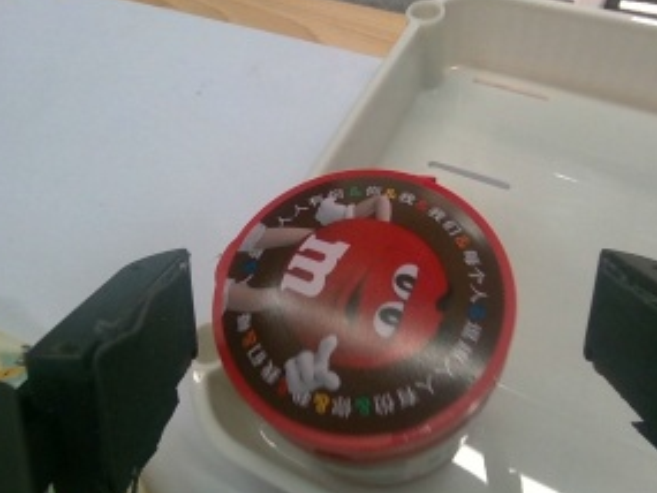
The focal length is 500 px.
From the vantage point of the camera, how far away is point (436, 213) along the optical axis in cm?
12.6

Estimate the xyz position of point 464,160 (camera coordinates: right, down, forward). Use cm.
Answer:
(5.8, -3.7, 21.1)

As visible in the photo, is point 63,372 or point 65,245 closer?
point 63,372

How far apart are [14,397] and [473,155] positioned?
0.188m

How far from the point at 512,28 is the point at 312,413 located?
0.619 feet

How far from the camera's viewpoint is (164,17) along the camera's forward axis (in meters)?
0.302

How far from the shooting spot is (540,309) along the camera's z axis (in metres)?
0.175

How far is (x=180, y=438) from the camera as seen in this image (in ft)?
0.566

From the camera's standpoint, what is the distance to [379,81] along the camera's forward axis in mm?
194

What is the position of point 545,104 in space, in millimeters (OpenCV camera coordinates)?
(97, -63, 220)

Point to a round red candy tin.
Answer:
[367,323]

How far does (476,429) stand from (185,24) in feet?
0.876

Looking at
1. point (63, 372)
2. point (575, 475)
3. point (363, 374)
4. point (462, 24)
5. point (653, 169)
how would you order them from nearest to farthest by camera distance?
point (63, 372) → point (363, 374) → point (575, 475) → point (653, 169) → point (462, 24)

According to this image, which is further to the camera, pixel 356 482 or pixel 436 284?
pixel 356 482

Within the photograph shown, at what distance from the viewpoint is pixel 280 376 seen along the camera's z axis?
111 millimetres

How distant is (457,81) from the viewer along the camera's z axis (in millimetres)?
234

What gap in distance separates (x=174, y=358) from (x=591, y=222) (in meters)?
0.166

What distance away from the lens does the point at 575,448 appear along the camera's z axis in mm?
152
